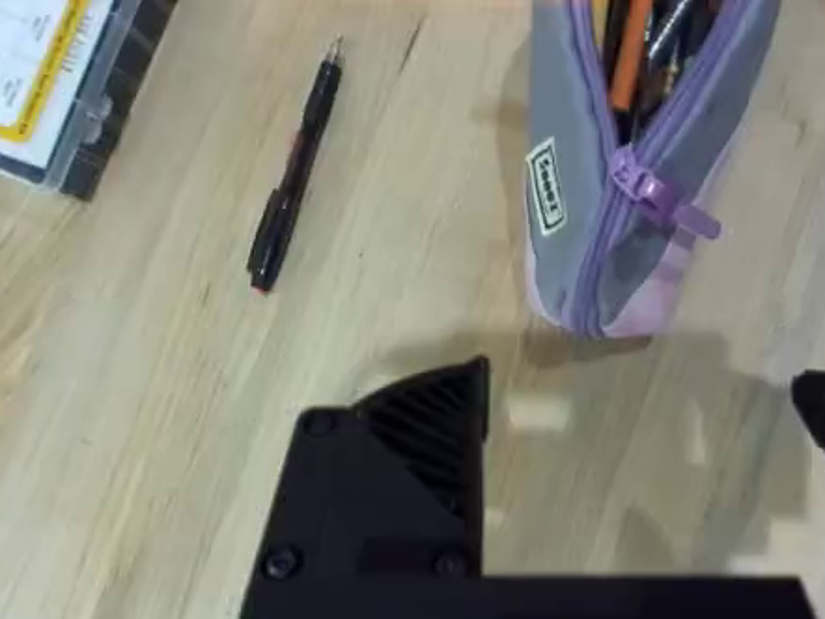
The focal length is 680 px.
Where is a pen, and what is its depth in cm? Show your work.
Pixel: (277, 226)
Edges: (256, 287), (339, 38)
Span in pixels = √((339 − 256)² + (287 − 38)²) = 262 px
Physical span ≈ 14.6 cm
Distance = focal length × physical span ÷ span in pixels = 680 × 14.6 ÷ 262 = 37.9 cm
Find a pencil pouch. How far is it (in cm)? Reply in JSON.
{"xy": [620, 220], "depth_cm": 27.2}
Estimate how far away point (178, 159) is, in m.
0.377
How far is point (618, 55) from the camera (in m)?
0.305
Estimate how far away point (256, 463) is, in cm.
35.7
